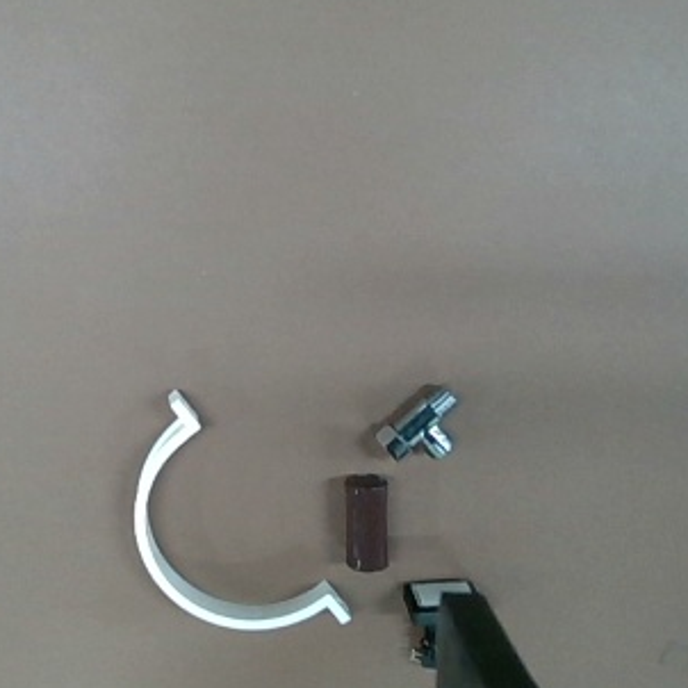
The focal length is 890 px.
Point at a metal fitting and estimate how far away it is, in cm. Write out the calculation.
Pixel: (415, 429)
Edge pixels: (395, 459), (457, 398)
Span in the image = sqrt((457 - 395)**2 + (459 - 398)**2) = 87 px
Real span ~ 5.9 cm
Depth = focal length * real span / span in the image = 890 * 5.9 / 87 = 60.4 cm
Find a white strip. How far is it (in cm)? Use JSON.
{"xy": [233, 616], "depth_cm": 61.8}
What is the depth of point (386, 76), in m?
0.585
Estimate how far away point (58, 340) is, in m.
0.601
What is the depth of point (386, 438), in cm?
60.5
